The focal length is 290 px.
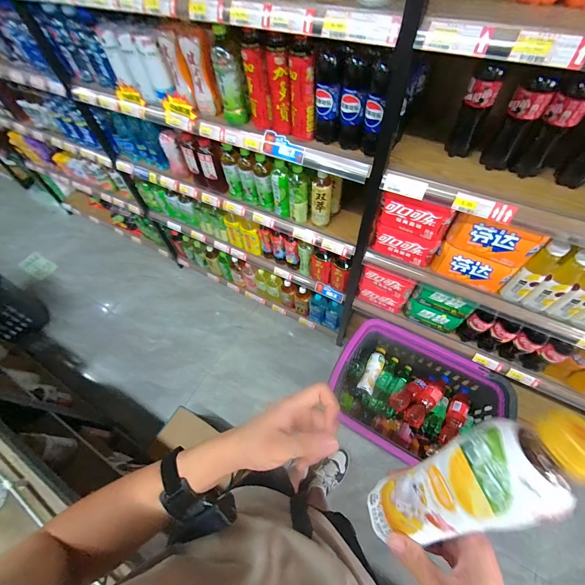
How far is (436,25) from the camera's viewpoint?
0.45 m

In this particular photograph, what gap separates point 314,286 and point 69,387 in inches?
57.87

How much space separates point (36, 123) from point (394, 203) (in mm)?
1896

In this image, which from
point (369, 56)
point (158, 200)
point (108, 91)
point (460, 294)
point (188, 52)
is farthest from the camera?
point (158, 200)

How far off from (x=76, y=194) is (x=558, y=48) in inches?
102.89

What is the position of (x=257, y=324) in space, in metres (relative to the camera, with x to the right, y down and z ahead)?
(-0.209, 0.192, 1.724)

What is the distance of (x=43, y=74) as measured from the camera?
1.13m

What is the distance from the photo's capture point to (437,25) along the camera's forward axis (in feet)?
1.47

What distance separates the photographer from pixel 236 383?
1636 millimetres

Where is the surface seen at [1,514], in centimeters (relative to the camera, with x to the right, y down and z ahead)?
(-57.7, 44.1, 56.9)

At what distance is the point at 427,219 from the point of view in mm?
743

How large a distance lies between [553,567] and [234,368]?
61.40 inches

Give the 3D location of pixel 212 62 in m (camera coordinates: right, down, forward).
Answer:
(-0.208, -0.597, 0.744)

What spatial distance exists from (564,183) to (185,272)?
1.87 m

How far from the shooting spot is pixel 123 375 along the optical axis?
1627 millimetres

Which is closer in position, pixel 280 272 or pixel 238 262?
pixel 280 272

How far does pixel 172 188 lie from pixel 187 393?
1.03 meters

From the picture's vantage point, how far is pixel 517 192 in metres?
0.67

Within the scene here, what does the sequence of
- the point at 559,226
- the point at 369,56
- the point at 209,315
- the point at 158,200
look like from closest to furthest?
the point at 369,56
the point at 559,226
the point at 158,200
the point at 209,315

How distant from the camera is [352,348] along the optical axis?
3.730 ft

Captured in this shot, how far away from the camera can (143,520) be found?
32.2 cm

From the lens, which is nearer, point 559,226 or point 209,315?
point 559,226
